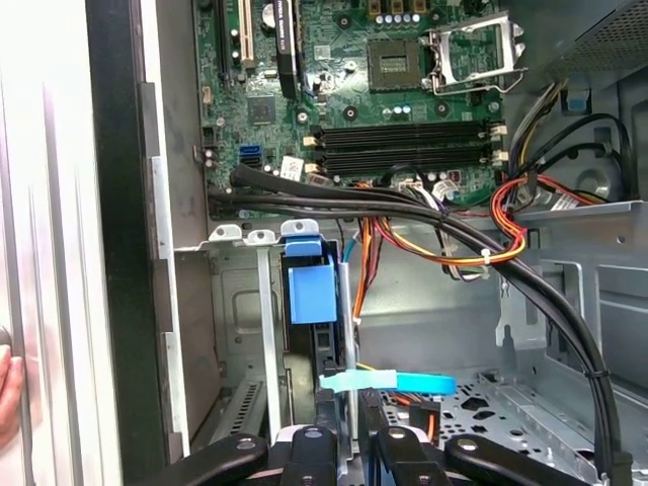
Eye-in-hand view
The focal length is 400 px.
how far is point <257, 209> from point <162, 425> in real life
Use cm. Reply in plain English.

A string stretched from point <162, 425> to point <257, 209> would measure 14.0 centimeters.

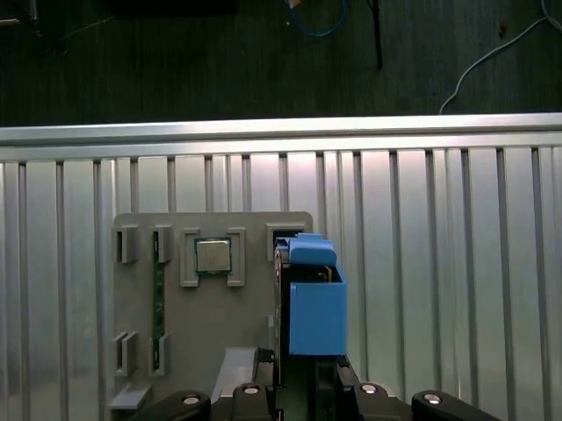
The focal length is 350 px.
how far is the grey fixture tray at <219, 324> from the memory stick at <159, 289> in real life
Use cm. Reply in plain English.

A string stretched from the memory stick at <159, 289> to the grey fixture tray at <219, 324> would measure 7.1 centimeters.

